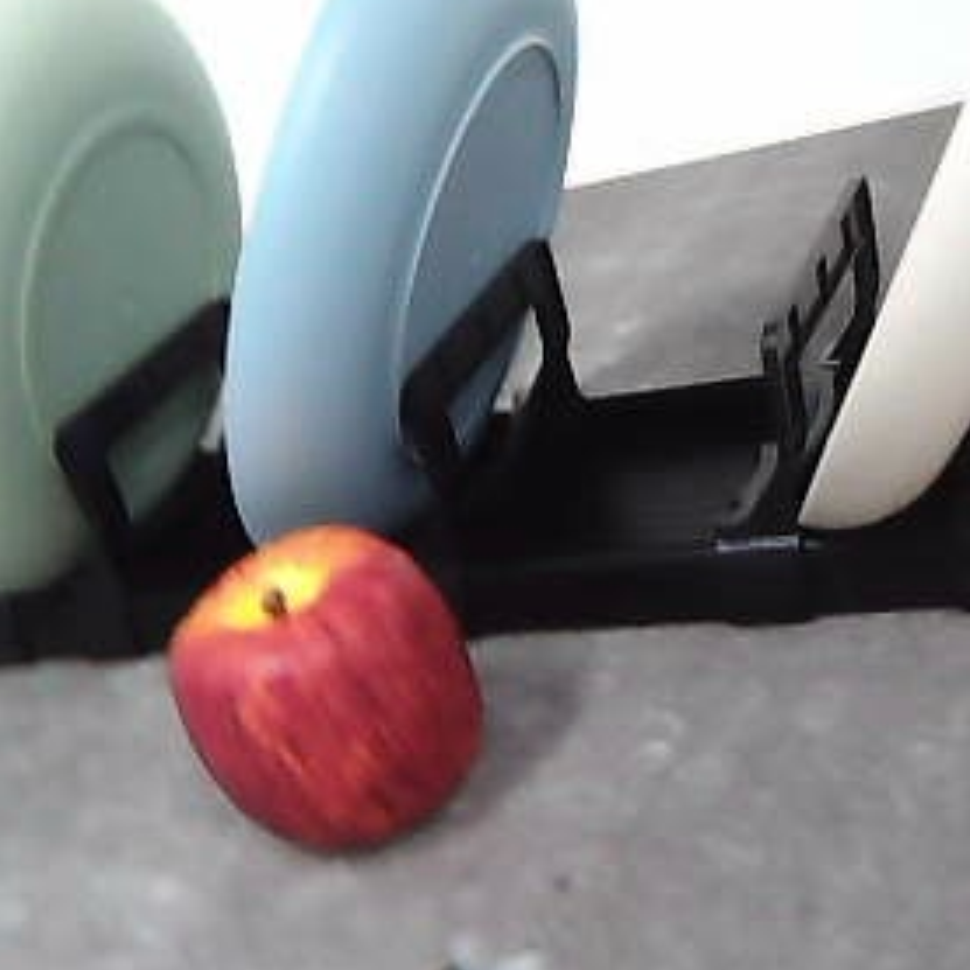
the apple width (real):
67 mm
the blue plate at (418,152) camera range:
367 mm
